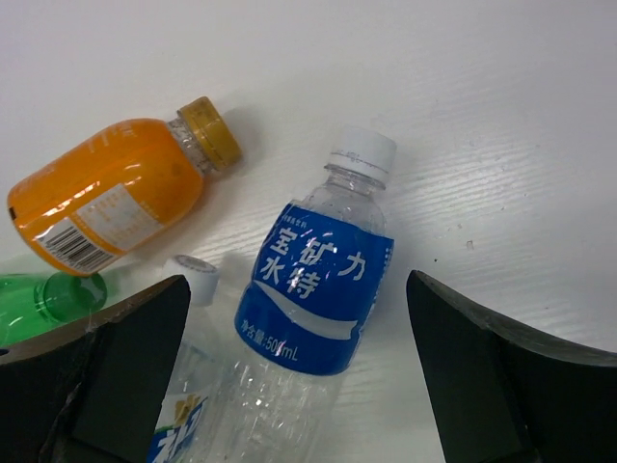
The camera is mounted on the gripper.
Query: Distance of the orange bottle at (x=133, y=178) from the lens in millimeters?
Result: 193 millimeters.
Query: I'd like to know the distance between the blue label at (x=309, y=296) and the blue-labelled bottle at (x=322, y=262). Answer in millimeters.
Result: 15 millimeters.
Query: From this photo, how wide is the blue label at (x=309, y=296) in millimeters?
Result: 58 millimeters.
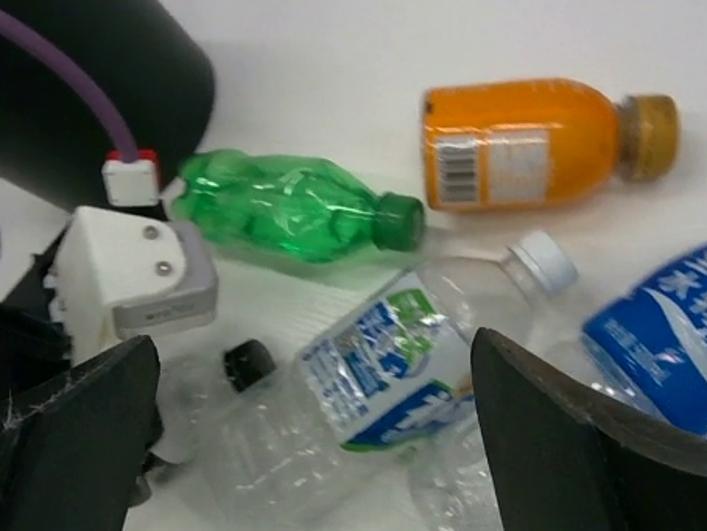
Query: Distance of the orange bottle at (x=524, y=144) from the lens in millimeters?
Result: 283 millimeters.
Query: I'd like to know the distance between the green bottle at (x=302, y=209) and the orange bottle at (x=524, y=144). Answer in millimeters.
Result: 123 millimeters.
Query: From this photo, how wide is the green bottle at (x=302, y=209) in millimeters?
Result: 55 millimeters.
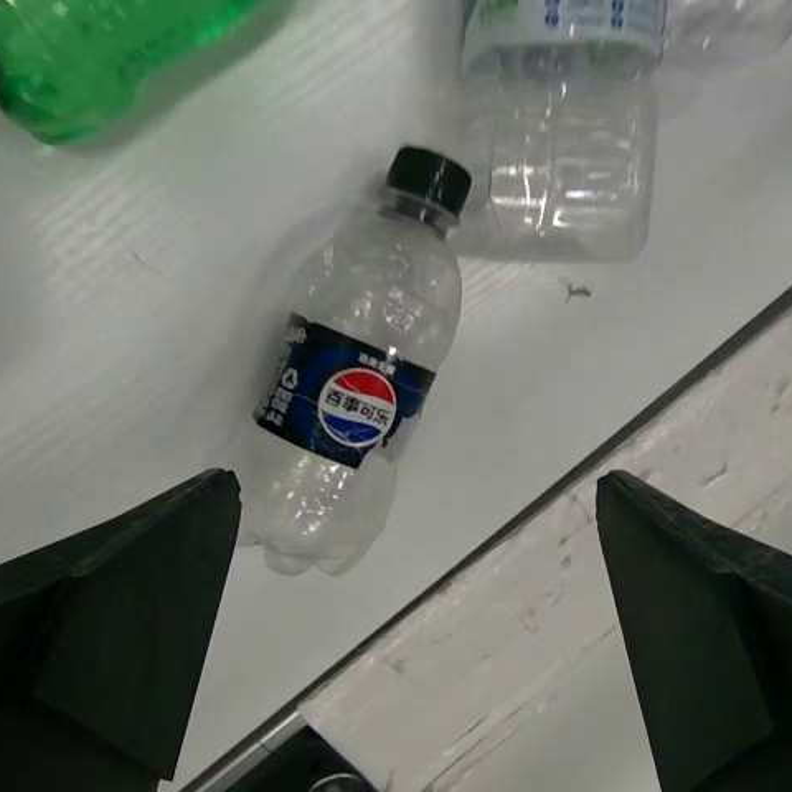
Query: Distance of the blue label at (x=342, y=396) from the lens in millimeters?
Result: 215 millimeters.
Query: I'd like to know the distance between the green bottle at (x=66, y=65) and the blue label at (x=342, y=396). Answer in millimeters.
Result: 121 millimeters.
